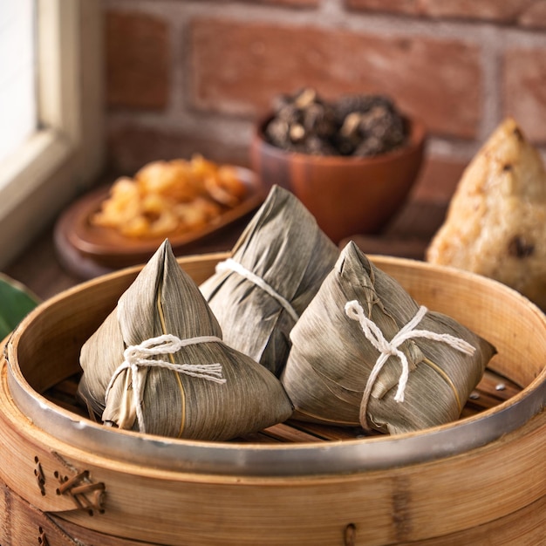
Between the wooden plate and the rice dumpling wrapped in leaves at (174, 365), which is further from where the shot was taken? the wooden plate
Please report the distance between the lens and the brown clay bowl. 0.894m
What's the depth to pixel (274, 404)? 0.631m
